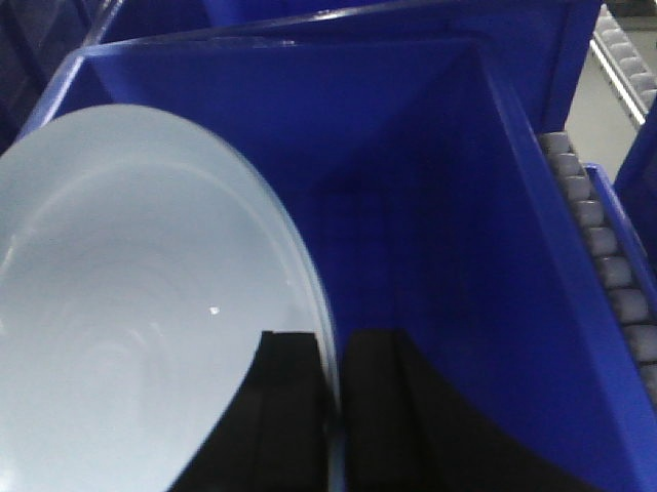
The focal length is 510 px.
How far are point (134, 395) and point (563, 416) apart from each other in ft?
0.726

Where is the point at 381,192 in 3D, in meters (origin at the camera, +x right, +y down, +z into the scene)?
(0.056, -0.040, 0.541)

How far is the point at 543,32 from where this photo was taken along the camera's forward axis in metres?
0.456

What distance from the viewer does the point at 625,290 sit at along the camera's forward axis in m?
0.454

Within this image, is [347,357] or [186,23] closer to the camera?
[347,357]

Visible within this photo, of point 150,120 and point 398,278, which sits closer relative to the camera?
point 150,120

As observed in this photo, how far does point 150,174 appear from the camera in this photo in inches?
6.08

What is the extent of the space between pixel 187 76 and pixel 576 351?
1.216 ft

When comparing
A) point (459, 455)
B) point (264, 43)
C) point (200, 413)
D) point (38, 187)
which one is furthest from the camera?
point (264, 43)

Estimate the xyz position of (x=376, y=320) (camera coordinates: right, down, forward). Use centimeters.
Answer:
(4.2, 8.0, 44.7)

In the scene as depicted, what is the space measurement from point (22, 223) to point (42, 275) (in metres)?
0.019

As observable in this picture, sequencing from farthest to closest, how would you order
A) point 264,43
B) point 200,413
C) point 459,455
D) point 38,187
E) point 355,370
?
point 264,43
point 38,187
point 200,413
point 355,370
point 459,455

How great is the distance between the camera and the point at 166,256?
151mm

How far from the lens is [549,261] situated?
0.917ft

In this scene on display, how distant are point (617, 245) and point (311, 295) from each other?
45.0cm

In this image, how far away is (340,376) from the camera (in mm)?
100

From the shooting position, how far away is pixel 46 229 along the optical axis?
6.62 inches

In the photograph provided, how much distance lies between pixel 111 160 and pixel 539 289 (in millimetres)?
239

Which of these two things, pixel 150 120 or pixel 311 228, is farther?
pixel 311 228

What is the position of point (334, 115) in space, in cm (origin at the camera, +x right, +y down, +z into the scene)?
(0.5, -10.7, 47.6)

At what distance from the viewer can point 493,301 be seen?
0.385 metres

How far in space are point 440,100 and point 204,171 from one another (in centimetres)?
35.4

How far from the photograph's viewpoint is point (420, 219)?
1.702ft
